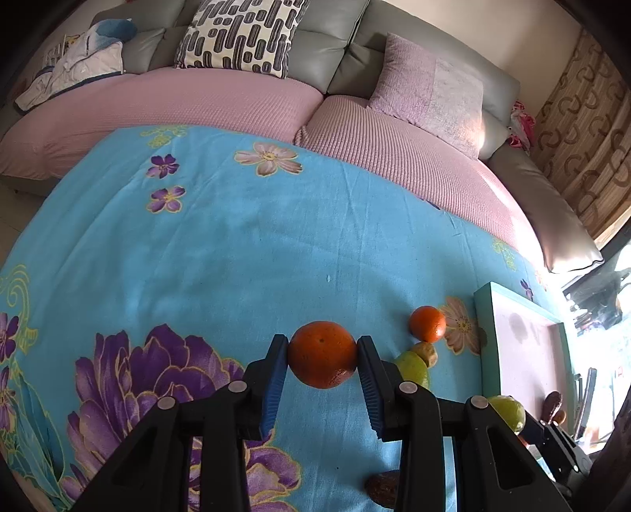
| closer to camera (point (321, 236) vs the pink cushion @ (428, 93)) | point (321, 236) |
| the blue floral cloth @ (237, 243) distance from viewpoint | 8 inches |
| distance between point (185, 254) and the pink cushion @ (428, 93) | 30 inches |
